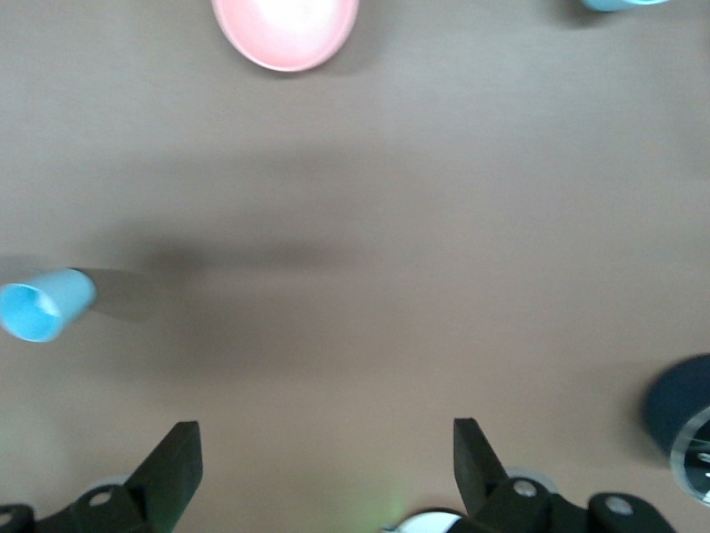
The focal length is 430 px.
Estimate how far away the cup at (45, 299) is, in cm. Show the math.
Real size ≈ 7.8 cm
Opposite edges: (39, 276), (56, 336)
Size in pixels = √((56 − 39)² + (336 − 276)²) = 62 px
Distance = focal length × real size / size in pixels = 430 × 7.8 / 62 = 54.1 cm
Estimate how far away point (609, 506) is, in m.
0.094
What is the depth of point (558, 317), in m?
0.545
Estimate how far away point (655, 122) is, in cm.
45.8
